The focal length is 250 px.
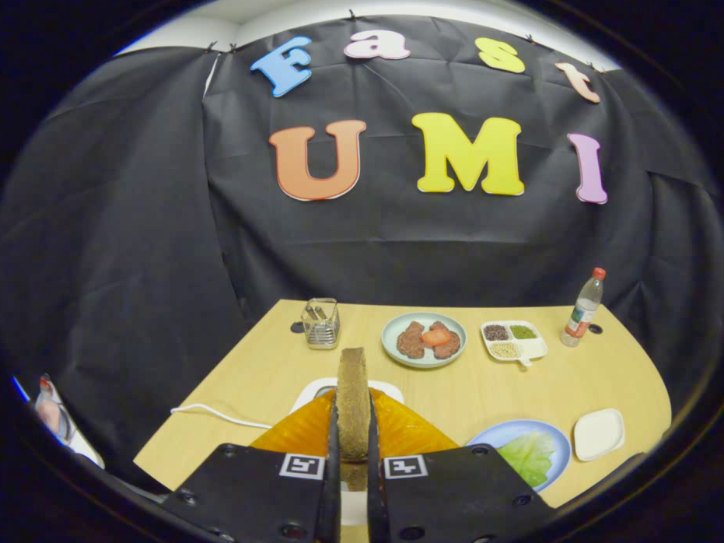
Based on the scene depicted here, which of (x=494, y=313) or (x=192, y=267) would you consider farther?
(x=192, y=267)

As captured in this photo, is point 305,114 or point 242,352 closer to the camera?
point 242,352

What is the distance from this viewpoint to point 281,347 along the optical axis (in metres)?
0.594

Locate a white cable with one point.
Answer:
(218,414)

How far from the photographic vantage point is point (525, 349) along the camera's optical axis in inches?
18.72

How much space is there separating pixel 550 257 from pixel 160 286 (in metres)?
1.362

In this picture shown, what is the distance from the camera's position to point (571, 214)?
637mm

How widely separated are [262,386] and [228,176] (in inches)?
31.56

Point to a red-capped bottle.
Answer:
[582,308]

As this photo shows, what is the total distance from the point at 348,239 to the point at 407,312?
0.336 meters

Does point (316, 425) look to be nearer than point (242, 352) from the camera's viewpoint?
Yes

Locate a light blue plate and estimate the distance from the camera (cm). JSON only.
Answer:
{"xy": [497, 435], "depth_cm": 27.4}

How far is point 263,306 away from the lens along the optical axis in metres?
0.975

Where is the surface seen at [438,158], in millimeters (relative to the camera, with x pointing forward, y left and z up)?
(693, -242, 414)

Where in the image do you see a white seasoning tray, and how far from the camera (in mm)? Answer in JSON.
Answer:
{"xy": [513, 340], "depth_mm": 518}

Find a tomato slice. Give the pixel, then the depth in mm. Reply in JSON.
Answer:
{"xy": [442, 337], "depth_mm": 560}

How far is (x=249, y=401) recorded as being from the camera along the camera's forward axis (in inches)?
15.97

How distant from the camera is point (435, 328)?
0.602 m

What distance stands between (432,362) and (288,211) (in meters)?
0.701

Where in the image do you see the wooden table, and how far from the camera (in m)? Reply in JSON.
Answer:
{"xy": [263, 368], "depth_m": 0.514}

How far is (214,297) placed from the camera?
86.1 cm

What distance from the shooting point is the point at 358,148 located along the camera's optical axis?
28.26 inches

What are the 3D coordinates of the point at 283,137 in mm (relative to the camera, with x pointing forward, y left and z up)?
(720, 272, 537)
